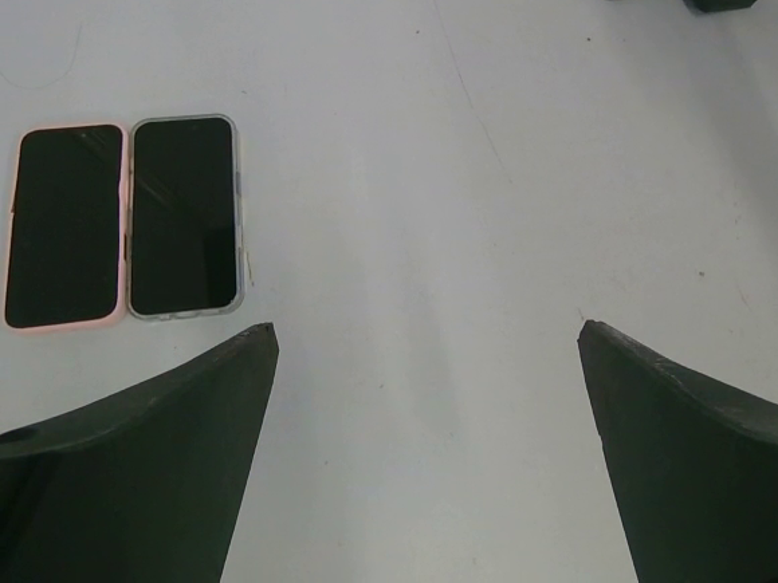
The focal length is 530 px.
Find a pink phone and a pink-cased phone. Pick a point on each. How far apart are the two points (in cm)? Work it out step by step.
Pink phone: at (70, 193), depth ~ 36.0 cm
Pink-cased phone: at (117, 314), depth ~ 34.0 cm
Offset across the image ~ 9.3 cm
Depth offset = 36.0 - 34.0 = 2.0 cm
Total distance = sqrt(offset across the image**2 + depth offset**2) = sqrt(9.3**2 + 2.0**2) = 9.5 cm
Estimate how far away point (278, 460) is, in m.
0.33
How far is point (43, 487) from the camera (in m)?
0.06
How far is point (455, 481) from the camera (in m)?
0.34
